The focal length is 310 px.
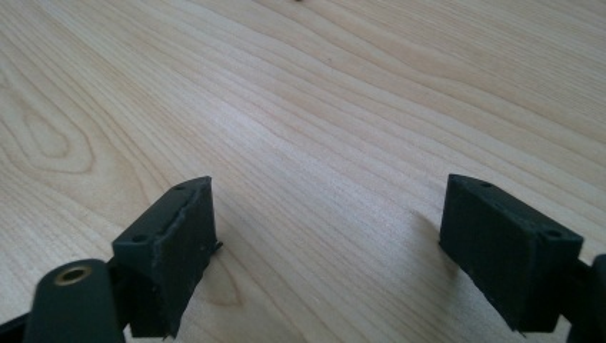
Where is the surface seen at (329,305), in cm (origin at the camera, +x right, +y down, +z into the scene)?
(0.8, 4.1, 9.5)

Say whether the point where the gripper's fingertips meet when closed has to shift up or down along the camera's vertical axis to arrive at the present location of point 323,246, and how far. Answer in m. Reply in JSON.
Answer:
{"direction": "down", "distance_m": 0.018}

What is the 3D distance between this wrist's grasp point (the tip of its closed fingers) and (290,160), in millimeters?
18

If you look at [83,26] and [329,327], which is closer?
[329,327]

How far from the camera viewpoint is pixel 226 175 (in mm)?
116

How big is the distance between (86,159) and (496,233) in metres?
0.138

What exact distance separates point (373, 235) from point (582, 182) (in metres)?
0.083

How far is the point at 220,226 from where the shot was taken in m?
0.107

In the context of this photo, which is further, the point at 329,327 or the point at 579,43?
the point at 579,43

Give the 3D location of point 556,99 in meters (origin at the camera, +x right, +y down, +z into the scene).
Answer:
(0.111, -0.032, 0.134)

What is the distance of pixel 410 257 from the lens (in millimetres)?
102

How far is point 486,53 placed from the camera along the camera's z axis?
14.8 cm

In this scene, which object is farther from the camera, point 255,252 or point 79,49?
point 79,49

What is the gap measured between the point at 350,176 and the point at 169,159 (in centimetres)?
7.0

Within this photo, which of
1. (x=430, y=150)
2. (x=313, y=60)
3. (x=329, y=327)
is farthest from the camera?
(x=313, y=60)

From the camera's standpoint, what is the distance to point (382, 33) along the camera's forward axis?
15.5 cm

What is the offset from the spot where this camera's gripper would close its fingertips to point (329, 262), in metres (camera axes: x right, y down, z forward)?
(0.000, 0.023, -0.011)

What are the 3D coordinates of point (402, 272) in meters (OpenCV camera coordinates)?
(0.032, 0.032, 0.100)

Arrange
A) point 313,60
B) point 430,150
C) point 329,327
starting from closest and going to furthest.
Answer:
point 329,327 → point 430,150 → point 313,60

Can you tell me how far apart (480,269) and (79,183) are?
0.133m

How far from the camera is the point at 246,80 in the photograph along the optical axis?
0.458 feet

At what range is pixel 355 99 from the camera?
0.134 meters

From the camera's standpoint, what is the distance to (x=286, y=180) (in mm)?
115

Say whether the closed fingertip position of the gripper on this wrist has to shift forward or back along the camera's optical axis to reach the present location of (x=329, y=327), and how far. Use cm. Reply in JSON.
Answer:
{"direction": "back", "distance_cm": 2.1}

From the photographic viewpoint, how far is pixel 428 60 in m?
0.146

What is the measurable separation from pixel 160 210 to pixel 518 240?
76 mm
